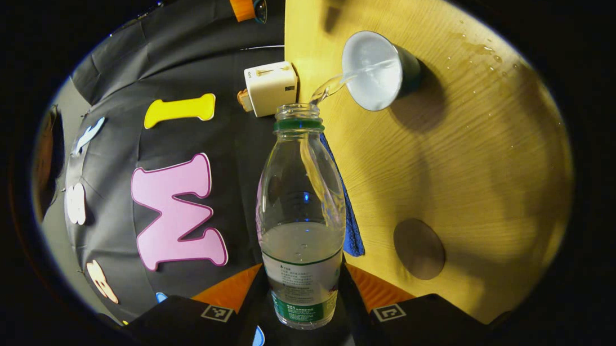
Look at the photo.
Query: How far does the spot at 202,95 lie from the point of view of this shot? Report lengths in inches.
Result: 21.6 in.
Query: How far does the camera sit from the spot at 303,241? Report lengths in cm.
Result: 9.2 cm.
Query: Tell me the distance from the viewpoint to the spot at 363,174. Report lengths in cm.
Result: 28.1 cm.
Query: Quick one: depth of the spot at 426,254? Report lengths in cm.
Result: 15.0 cm.
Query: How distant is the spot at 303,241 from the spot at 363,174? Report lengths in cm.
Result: 21.4 cm.
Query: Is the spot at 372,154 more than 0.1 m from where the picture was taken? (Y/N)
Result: Y.
